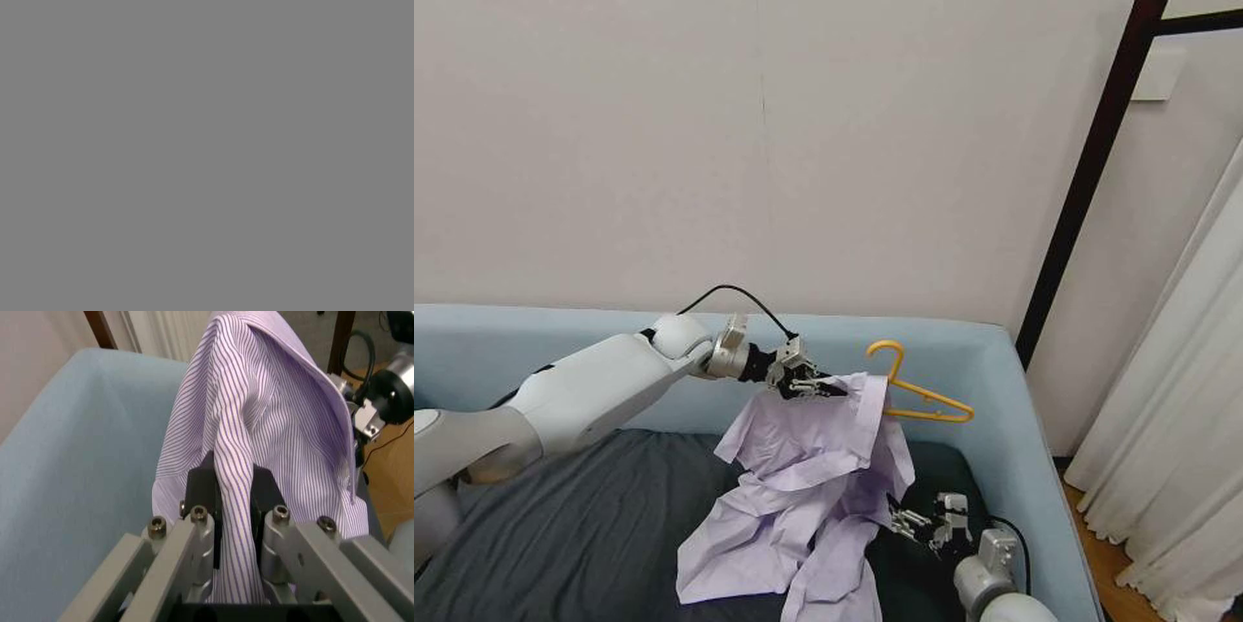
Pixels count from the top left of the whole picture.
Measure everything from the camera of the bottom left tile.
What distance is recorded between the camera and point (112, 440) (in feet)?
1.809

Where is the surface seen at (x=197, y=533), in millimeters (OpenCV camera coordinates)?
(-3, 20, 85)

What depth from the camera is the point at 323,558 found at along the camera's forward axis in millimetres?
67

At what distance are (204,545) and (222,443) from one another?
0.148ft

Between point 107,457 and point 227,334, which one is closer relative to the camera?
point 227,334

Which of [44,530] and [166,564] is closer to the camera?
[166,564]

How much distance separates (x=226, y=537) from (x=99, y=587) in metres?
0.058

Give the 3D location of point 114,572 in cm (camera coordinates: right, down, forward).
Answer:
(-2.9, 2.6, 6.7)

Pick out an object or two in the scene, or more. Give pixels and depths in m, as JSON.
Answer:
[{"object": "striped cloth", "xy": [258, 421], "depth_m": 0.160}]

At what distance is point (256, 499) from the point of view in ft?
0.339

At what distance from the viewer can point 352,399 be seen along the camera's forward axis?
0.302 metres

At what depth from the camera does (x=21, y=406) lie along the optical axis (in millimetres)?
481

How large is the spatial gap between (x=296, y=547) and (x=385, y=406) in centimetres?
32.8

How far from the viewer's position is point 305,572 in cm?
7.6

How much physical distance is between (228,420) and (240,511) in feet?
0.134

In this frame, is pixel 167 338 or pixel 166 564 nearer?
pixel 166 564

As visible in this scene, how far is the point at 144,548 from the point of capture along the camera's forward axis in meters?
0.080

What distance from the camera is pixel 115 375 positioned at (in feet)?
1.820
